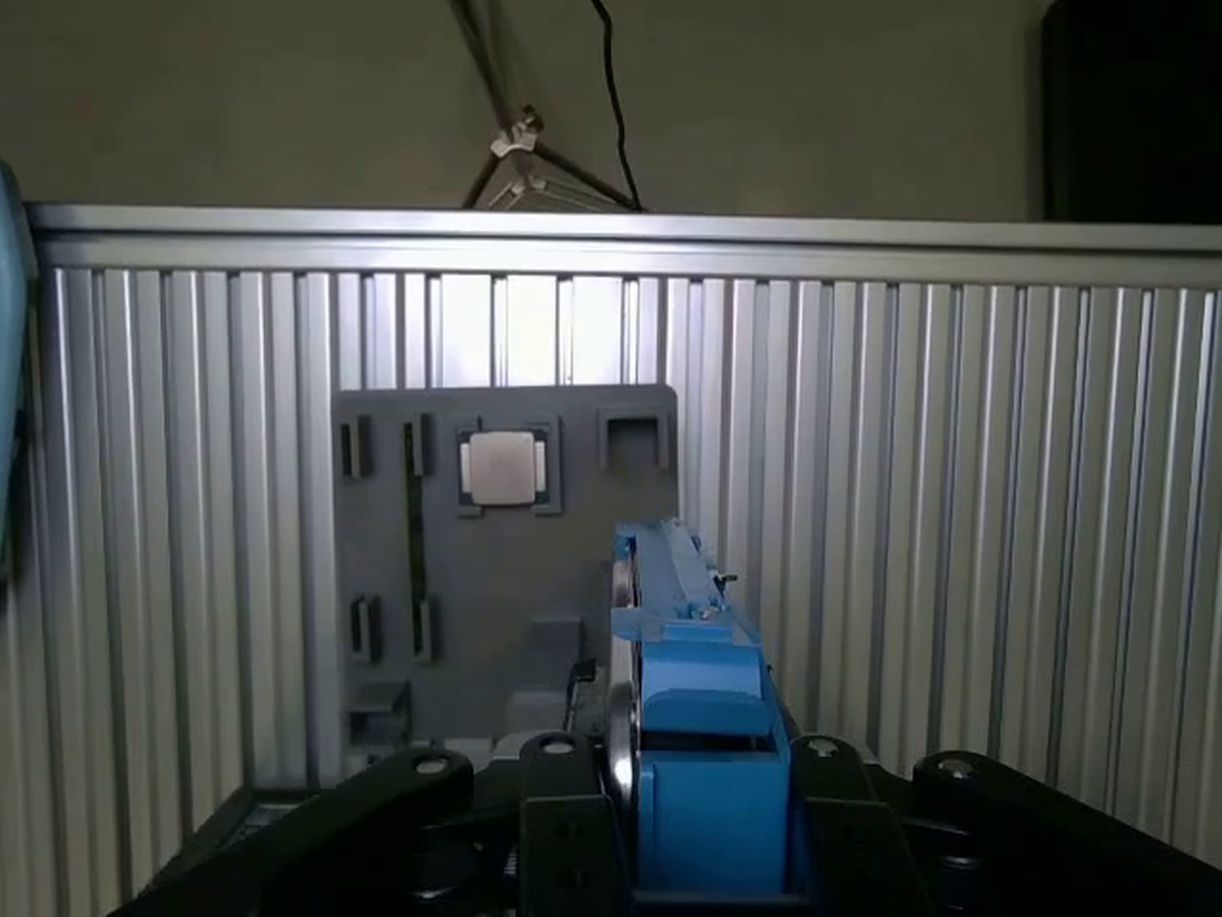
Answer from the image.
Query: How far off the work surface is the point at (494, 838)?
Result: 36.5 cm
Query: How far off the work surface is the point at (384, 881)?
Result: 37.1 cm
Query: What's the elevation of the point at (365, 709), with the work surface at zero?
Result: 4.4 cm
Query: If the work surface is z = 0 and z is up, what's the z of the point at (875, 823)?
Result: 37.8 cm
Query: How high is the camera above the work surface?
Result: 45.7 cm
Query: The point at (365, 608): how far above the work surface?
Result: 2.6 cm
